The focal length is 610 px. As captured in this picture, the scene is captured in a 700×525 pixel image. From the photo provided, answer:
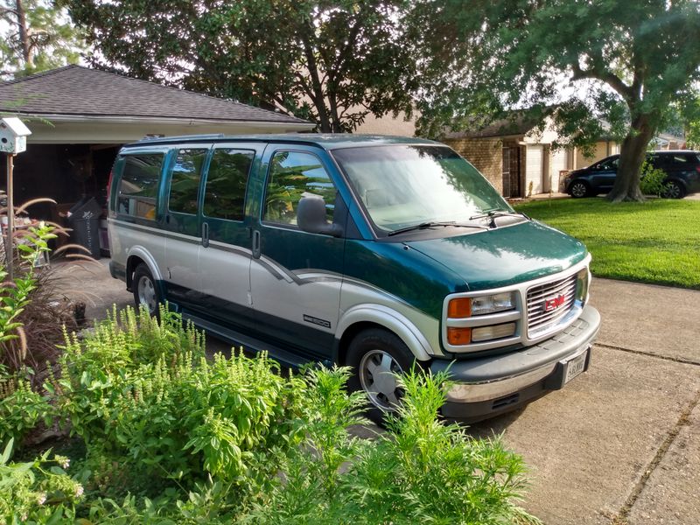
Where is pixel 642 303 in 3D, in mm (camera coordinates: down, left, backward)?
(513, -3688, -7723)

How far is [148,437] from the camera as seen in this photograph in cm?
297

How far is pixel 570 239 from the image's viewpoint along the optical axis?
16.8ft

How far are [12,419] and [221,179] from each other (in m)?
3.00

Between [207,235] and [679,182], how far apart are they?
66.8 ft

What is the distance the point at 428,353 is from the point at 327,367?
0.99 meters

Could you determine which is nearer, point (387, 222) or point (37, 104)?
point (387, 222)

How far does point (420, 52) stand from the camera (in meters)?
17.6

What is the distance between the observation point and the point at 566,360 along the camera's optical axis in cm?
433

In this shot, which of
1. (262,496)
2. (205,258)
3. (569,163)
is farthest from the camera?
(569,163)

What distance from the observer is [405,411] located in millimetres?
2617

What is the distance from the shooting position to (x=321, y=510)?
240cm

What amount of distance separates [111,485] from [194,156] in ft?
12.6

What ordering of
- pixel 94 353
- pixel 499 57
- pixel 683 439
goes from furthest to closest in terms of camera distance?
pixel 499 57
pixel 683 439
pixel 94 353

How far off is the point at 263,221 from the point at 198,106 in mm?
8079

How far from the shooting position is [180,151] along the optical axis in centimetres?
642

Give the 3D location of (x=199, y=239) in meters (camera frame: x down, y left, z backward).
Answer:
(-0.23, 1.47, -5.95)

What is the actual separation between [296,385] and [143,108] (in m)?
9.41

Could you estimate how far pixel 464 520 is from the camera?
221 cm

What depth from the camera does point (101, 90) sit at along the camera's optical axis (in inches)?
472

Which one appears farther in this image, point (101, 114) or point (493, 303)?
point (101, 114)

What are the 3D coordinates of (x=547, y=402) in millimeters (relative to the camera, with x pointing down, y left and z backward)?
(1126, -1592, -4945)
